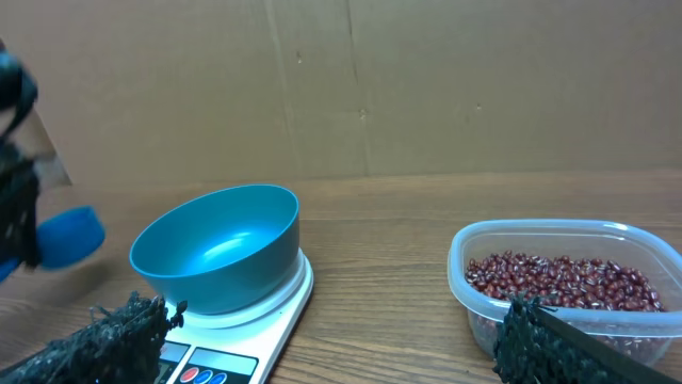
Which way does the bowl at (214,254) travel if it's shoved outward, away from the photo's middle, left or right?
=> left
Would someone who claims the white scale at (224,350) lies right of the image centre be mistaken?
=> yes
